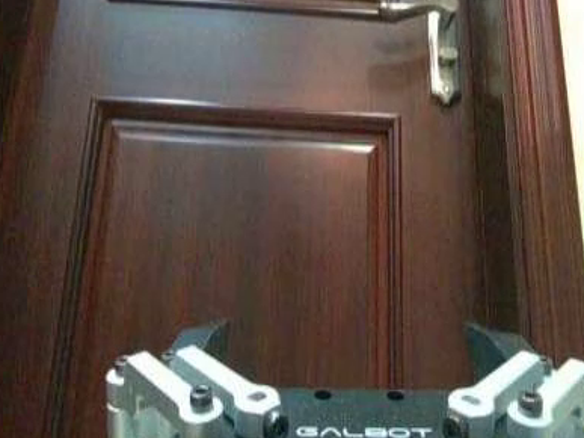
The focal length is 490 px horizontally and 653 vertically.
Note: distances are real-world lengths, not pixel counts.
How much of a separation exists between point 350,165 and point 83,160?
1.230 feet

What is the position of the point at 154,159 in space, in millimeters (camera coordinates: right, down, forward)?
(-192, -64, 700)

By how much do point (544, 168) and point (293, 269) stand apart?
332 millimetres

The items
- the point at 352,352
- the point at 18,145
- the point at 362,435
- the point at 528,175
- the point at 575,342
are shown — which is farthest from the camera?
the point at 18,145

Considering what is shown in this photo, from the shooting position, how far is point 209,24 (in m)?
0.740

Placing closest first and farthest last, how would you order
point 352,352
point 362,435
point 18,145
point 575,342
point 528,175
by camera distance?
1. point 362,435
2. point 575,342
3. point 528,175
4. point 352,352
5. point 18,145

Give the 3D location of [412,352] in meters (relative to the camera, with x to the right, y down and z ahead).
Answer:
(0.160, 0.131, 0.641)

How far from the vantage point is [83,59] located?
2.389 feet

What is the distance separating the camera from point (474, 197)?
0.674m

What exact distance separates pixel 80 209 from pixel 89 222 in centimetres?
2.0

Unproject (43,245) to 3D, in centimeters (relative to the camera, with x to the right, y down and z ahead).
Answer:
(-33.0, 2.5, 67.5)

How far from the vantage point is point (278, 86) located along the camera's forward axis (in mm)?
718

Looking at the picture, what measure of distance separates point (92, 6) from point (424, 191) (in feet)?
1.769

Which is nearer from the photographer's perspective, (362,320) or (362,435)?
(362,435)

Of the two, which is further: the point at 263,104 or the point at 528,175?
the point at 263,104

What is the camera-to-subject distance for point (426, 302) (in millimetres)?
652

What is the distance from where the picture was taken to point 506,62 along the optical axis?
2.023ft

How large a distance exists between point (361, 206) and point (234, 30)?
0.914ft

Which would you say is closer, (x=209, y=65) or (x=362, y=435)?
(x=362, y=435)

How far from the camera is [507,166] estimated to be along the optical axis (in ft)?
1.970

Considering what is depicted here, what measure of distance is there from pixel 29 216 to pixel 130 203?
13.3 centimetres

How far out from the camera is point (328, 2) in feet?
2.445

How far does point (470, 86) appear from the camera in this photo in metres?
0.705
